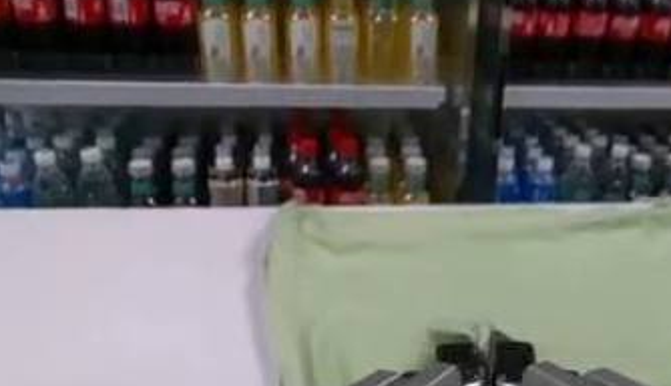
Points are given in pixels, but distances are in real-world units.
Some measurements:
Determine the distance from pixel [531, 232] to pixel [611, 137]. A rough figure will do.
Around 112 cm
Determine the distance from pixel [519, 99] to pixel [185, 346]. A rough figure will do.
Around 100 cm
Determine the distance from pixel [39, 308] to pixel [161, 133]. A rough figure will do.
Around 108 cm
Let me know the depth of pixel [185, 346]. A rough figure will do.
Around 37 cm
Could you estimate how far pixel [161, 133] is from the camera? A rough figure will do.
Around 145 cm
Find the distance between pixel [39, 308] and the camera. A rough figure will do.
Around 41 cm
